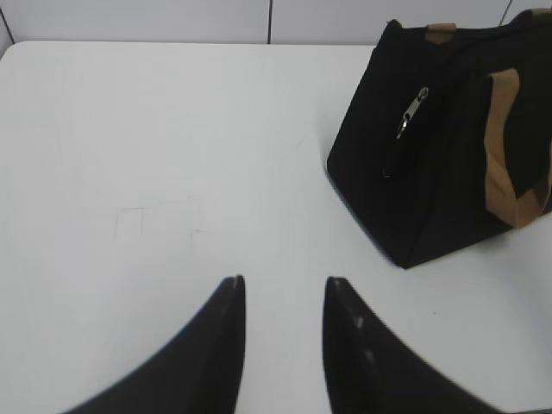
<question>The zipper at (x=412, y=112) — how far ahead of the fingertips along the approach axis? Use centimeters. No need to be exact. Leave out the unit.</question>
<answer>25</answer>
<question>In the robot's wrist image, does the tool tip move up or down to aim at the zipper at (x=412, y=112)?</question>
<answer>up</answer>
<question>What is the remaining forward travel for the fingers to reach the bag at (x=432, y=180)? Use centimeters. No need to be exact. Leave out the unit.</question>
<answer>24</answer>
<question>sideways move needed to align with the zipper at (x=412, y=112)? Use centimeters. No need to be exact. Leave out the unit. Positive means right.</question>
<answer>11</answer>
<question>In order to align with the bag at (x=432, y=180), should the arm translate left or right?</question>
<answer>right</answer>
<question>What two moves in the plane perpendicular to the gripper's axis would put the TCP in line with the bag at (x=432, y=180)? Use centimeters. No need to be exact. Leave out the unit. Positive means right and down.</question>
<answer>[13, 4]</answer>
